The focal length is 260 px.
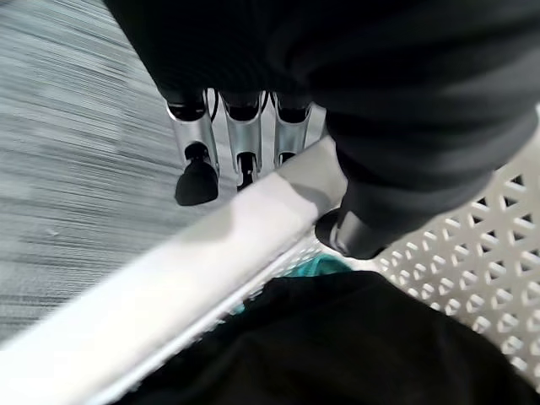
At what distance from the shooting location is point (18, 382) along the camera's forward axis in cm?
8.1

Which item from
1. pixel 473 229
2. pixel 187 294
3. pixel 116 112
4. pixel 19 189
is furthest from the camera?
pixel 116 112

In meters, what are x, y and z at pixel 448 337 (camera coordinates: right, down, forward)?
(0.110, 0.077, 0.169)

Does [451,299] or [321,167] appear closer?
[321,167]

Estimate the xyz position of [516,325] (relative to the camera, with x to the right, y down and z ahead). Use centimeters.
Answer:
(13.8, 6.2, 15.2)

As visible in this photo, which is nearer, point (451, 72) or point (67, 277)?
point (451, 72)

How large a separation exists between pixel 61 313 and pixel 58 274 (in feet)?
1.860

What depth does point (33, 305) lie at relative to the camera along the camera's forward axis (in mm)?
496

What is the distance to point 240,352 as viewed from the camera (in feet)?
0.491

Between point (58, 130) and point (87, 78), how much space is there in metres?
0.152

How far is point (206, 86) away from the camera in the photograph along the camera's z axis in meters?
0.083

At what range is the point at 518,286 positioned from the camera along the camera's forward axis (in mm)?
147

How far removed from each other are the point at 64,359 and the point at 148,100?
0.744m

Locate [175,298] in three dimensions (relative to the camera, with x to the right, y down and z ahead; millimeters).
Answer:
(-37, 30, 97)

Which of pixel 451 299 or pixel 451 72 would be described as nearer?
pixel 451 72

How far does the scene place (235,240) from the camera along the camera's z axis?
0.345 ft

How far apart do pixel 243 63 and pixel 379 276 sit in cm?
18.0

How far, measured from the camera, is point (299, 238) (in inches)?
4.64

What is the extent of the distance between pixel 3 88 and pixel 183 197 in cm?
69.9

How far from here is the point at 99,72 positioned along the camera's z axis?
641 mm

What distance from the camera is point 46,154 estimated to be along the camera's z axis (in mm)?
551

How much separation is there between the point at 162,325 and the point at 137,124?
699 mm

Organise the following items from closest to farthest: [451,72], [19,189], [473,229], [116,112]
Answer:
[451,72], [473,229], [19,189], [116,112]
